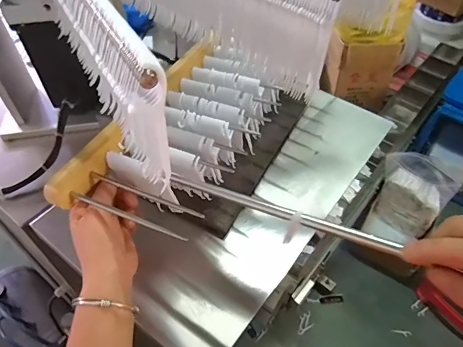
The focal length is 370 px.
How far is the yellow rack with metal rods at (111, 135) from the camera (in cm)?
41.8
